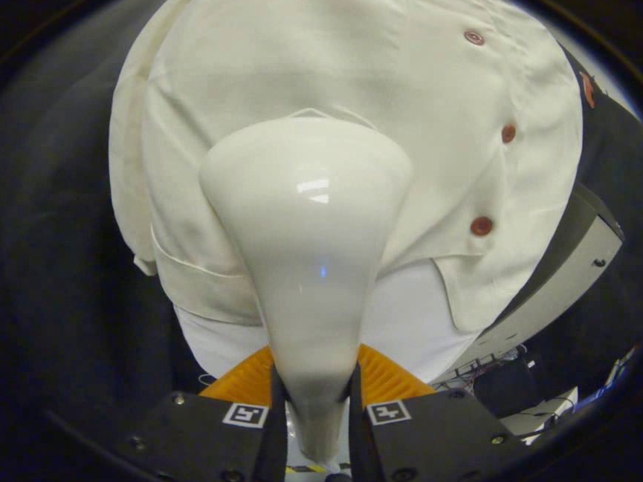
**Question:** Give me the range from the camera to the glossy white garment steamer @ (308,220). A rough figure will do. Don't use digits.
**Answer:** four inches

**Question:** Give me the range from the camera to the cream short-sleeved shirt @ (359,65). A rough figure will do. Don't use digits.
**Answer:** three inches

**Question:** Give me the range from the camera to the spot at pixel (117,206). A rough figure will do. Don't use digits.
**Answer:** six inches

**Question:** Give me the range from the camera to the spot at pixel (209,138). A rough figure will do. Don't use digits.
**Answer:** four inches

